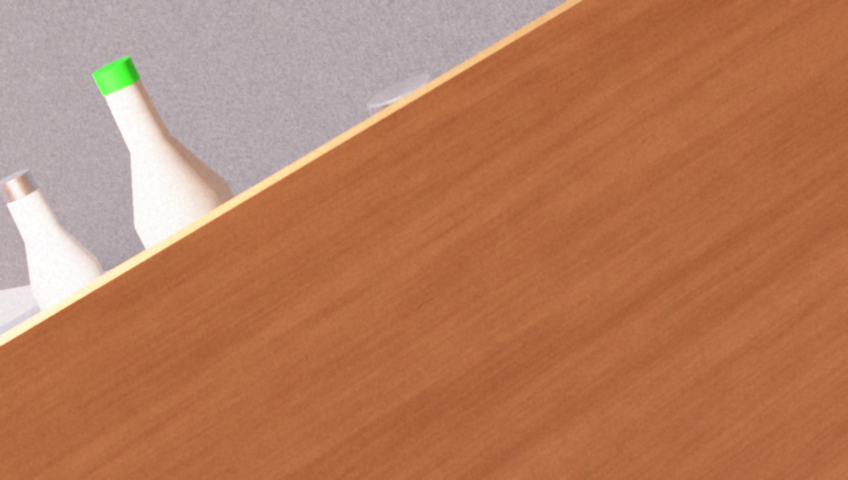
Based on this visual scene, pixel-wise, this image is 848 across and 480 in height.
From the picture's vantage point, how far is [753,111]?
1308 millimetres

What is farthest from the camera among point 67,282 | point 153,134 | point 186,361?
point 67,282

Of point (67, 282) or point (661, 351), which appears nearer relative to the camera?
point (661, 351)

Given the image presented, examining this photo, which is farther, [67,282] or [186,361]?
[67,282]

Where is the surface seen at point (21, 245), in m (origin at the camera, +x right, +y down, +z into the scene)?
(-1.276, 0.017, 6.539)

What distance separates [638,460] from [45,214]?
628 mm

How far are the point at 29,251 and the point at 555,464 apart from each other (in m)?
0.62

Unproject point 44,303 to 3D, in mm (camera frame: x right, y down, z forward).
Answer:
(-312, 52, 1696)

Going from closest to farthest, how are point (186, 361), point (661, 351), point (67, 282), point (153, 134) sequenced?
point (186, 361) → point (661, 351) → point (153, 134) → point (67, 282)

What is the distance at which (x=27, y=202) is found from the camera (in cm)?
168.1

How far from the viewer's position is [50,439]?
1086mm

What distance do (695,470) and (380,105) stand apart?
1.768ft

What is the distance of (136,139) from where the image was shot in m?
1.50

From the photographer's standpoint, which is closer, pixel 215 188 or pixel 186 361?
pixel 186 361

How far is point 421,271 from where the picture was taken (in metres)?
1.19

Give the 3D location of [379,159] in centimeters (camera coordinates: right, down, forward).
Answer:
(-2.5, -4.6, 117.8)

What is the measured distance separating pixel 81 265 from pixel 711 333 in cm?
61.0

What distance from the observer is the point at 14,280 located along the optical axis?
6661 millimetres

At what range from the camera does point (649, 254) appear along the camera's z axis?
1271 mm

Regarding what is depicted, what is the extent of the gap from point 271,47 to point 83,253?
372.8 cm

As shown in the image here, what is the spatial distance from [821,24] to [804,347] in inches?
8.23

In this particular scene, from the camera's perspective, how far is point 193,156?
4.967ft

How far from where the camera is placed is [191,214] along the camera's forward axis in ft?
4.89
